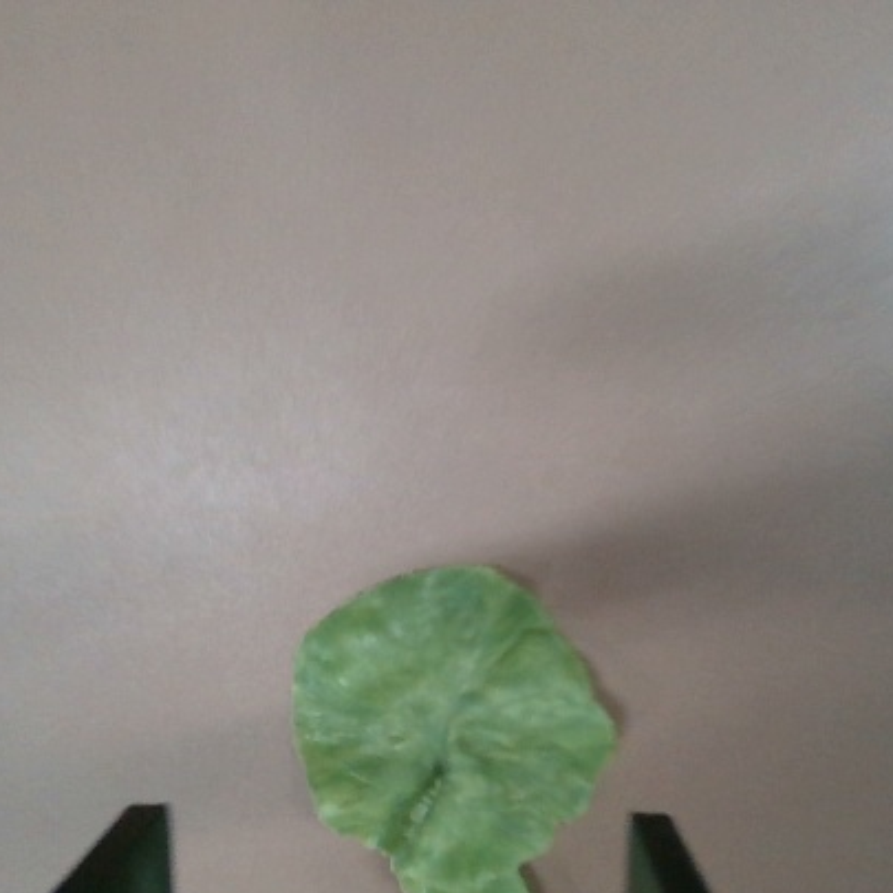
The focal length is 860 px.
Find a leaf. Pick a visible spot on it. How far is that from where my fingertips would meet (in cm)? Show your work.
Where the fingertips would meet: at (400, 861), depth ≈ 16.4 cm
Leaf: at (455, 737), depth ≈ 29.6 cm
Ahead = object depth - fingertip depth = 29.6 - 16.4 = 13.2 cm
Right of the fingertips ≈ 1.1 cm
Down from the fingertips ≈ 0.6 cm
Distance = sqrt(ahead^2 + right^2 + down^2) = sqrt(13.2^2 + 1.1^2 + 0.6^2) = 13.3 cm
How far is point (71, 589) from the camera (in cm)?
30.3
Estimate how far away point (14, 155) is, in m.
0.28
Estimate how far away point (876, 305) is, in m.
0.27
